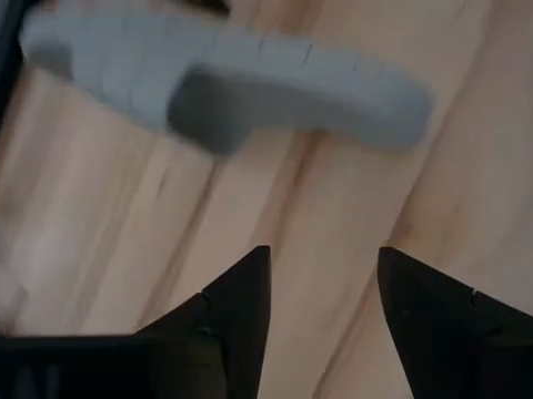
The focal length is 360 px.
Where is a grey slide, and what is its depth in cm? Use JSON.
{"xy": [207, 81], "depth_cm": 19.3}
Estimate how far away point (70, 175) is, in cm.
33.1
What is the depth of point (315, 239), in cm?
26.3
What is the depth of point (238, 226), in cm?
28.1
